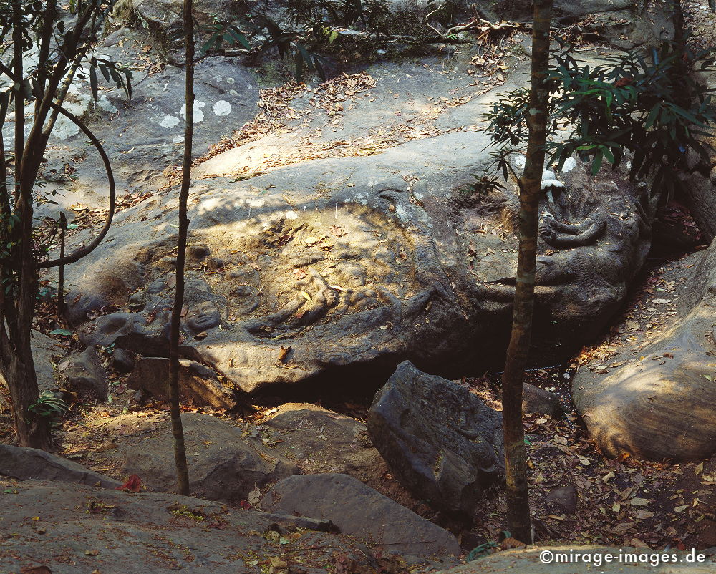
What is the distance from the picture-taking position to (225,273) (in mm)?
5488

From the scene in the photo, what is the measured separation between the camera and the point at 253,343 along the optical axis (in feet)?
16.0

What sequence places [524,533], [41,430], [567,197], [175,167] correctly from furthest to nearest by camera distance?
[175,167] → [567,197] → [41,430] → [524,533]

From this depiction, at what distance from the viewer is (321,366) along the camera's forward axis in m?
4.78

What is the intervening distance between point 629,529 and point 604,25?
8664mm

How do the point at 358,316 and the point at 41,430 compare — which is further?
the point at 358,316

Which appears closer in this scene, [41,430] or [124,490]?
[124,490]

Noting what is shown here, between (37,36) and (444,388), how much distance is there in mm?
3745

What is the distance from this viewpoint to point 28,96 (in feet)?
10.1

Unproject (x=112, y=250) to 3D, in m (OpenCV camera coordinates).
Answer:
(-2.52, -0.38, 5.82)

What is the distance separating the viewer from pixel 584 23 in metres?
9.39

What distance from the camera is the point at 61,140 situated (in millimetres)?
8312

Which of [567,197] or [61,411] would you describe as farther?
[567,197]

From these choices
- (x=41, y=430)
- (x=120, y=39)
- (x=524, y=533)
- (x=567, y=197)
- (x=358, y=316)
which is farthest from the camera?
(x=120, y=39)

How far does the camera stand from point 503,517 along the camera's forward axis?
157 inches

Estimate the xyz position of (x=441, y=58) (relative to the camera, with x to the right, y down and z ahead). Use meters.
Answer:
(1.45, -3.97, 9.84)

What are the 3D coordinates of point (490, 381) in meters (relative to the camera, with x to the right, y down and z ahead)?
(1.30, 0.93, 5.56)

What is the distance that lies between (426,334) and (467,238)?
122 cm

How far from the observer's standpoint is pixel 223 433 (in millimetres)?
4199

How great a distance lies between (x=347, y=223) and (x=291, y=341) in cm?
144

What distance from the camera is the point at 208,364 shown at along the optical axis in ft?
15.8

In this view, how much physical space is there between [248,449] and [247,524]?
3.23 feet

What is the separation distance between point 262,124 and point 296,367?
5.35 m
